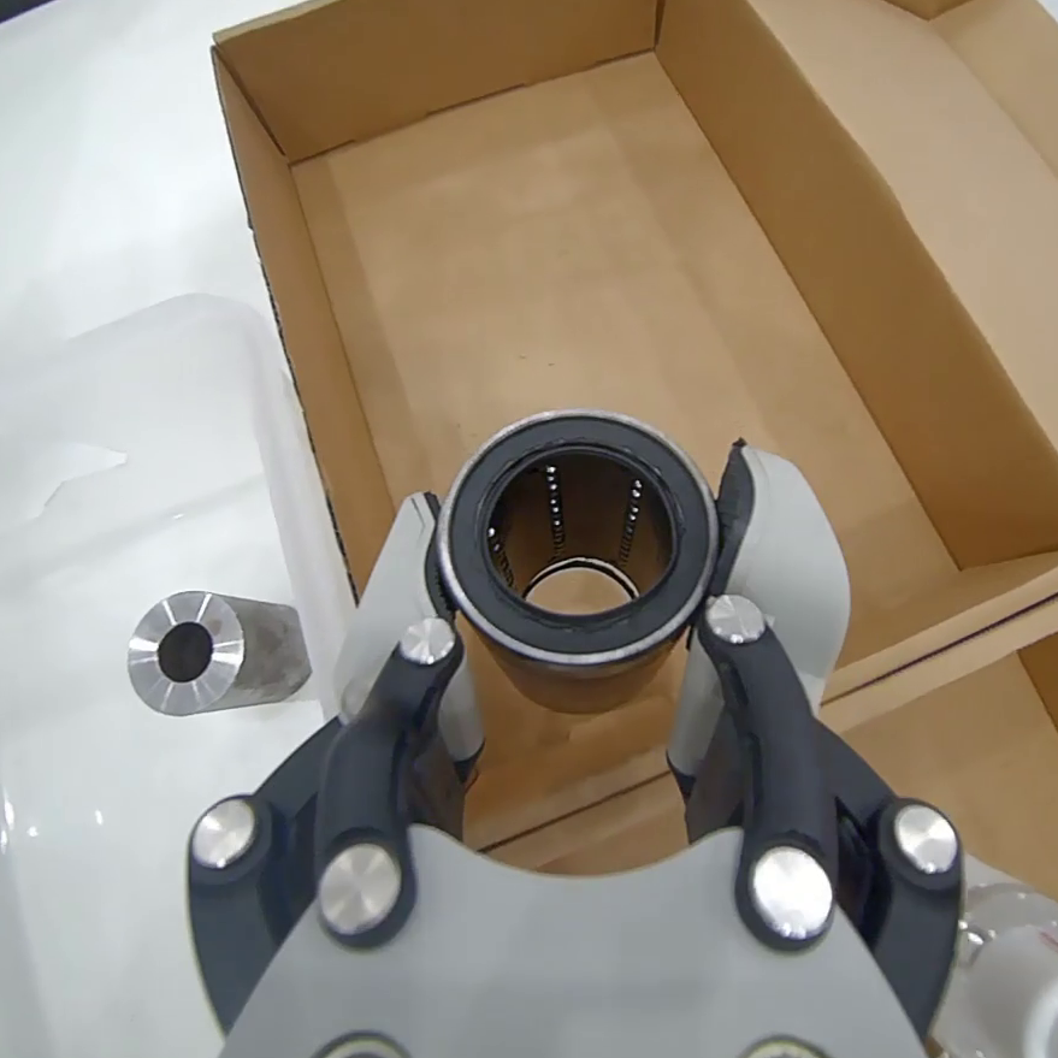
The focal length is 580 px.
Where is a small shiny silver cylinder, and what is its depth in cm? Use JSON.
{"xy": [201, 651], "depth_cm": 17.4}
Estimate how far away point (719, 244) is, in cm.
26.4
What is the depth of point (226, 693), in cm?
16.9
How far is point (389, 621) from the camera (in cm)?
9.6
